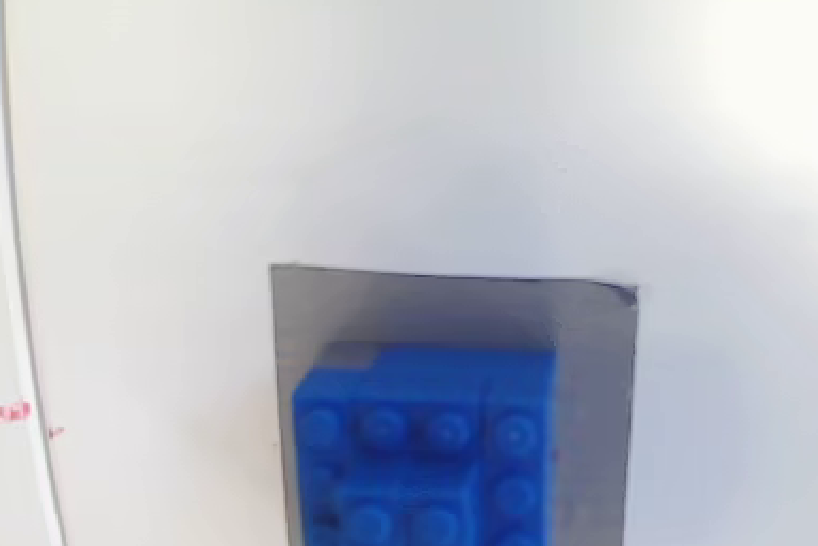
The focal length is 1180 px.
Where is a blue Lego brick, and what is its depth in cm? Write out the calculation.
Pixel: (422, 438)
Edges: (299, 480), (550, 488)
Size in pixels = sqrt((550 - 299)**2 + (488 - 480)**2) = 251 px
Physical size ~ 3.2 cm
Distance from the camera = focal length * physical size / size in pixels = 1180 * 3.2 / 251 = 15.0 cm
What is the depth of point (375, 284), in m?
0.159
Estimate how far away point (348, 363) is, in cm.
15.7
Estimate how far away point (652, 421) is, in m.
0.163
